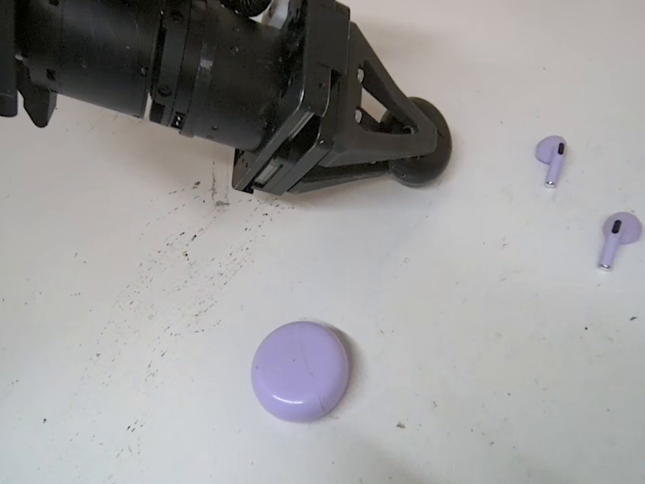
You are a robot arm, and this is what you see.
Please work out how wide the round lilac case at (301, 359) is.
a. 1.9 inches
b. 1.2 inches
a.
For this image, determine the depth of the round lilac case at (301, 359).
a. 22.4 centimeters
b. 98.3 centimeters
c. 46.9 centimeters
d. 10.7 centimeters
a.
